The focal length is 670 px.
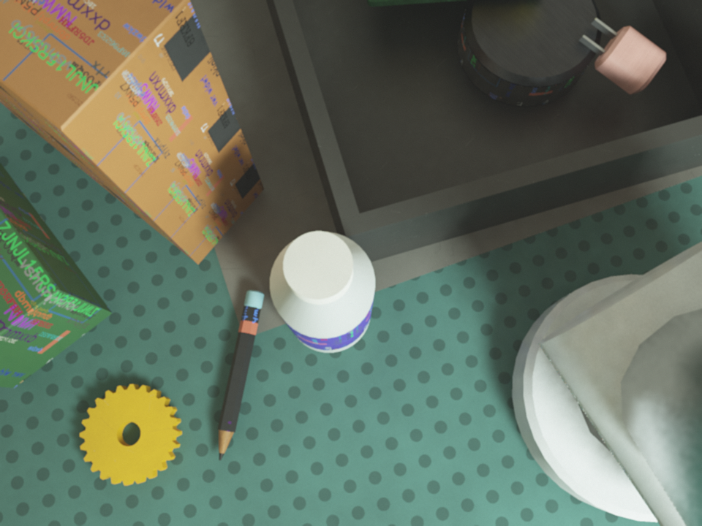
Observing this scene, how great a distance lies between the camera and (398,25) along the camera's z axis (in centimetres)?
45.0

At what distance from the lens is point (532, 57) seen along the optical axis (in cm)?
40.6

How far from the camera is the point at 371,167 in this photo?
1.402ft

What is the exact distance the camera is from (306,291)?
11.20 inches

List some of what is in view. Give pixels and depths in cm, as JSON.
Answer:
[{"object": "bottle", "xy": [324, 290], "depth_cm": 28.5}, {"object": "plug", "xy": [626, 57], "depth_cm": 39.4}]

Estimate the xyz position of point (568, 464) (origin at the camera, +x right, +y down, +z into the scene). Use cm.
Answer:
(11.5, 10.7, 35.6)

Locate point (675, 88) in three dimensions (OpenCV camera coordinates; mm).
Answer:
(212, -114, 439)

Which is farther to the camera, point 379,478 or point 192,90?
point 379,478

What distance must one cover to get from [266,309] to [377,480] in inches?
4.74

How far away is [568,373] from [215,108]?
0.200 m

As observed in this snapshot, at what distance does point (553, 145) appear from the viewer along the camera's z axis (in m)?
0.430

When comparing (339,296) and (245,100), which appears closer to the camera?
(339,296)

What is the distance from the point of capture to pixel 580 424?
1.183 ft

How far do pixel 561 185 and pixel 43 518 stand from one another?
1.145ft

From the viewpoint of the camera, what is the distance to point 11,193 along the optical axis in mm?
395

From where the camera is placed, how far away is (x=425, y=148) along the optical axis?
0.430m

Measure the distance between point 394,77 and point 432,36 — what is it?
0.040 metres

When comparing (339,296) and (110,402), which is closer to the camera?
(339,296)
